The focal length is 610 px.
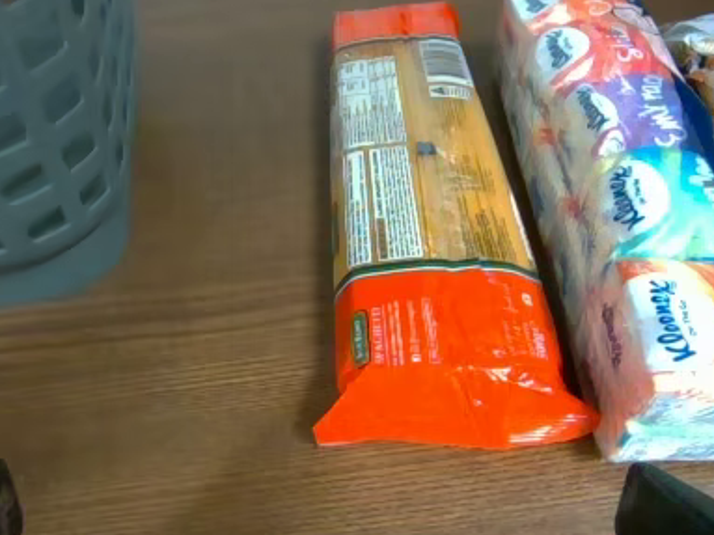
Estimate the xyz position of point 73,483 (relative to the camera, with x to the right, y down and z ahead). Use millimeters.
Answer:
(-107, 82, 222)

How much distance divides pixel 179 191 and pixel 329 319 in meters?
0.12

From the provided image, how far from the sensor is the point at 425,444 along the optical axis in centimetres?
23.1

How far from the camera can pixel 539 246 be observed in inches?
11.63

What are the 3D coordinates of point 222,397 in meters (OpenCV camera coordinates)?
(-0.055, 0.054, 0.245)

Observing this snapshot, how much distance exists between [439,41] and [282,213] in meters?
0.14

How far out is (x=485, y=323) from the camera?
0.23m

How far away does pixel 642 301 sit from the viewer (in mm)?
200

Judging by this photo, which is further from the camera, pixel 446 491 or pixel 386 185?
pixel 386 185

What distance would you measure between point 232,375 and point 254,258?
6.7 cm

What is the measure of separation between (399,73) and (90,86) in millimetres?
173

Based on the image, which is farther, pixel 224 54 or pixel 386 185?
pixel 224 54

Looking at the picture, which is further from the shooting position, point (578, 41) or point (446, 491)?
point (578, 41)

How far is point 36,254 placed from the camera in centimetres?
25.0

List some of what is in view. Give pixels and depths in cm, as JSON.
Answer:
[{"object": "orange pasta packet", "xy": [437, 237], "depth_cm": 25.7}, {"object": "tissue pack", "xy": [660, 237], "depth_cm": 21.4}]

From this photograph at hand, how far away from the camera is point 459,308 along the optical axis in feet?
0.76

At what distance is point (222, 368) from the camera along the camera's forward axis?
25.5cm

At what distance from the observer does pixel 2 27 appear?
18.1cm
